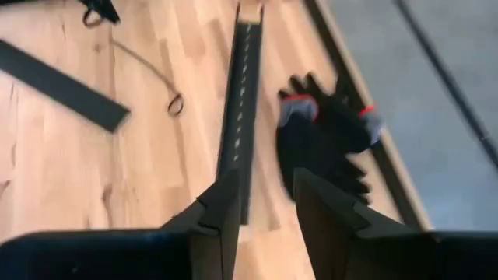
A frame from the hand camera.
Query: Report fingertip-to-gloves seen at column 326, row 140 range. (in centimetres) Say it as you would aloud.
Result: thirty-one centimetres
